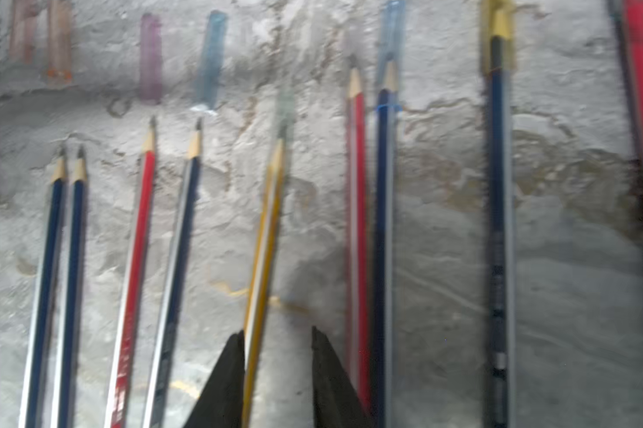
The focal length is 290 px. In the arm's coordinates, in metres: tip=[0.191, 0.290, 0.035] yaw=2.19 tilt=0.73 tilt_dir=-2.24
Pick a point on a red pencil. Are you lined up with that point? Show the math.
Red pencil: pixel (130, 300)
Going straight down, the gripper lands at: (297, 333)
Gap right in the picture: about -0.077 m
Gap up in the picture: about 0.009 m
Picture right, in the arm's axes = (cos(yaw), sin(yaw)) = (cos(2.19), sin(2.19)) = (-0.580, 0.814)
Picture up, in the arm's axes = (-sin(yaw), cos(yaw)) = (-0.814, -0.580)
Move = gap right * picture right + gap up * picture up = -0.077 * (-0.580, 0.814) + 0.009 * (-0.814, -0.580) = (0.037, -0.068) m
Goal = tip + move = (0.191, 0.290) + (0.037, -0.068) = (0.228, 0.222) m
Distance to move = sqrt(0.037^2 + (-0.068)^2) = 0.077 m
Lined up (within 0.02 m)? 0.077 >= 0.02, so no
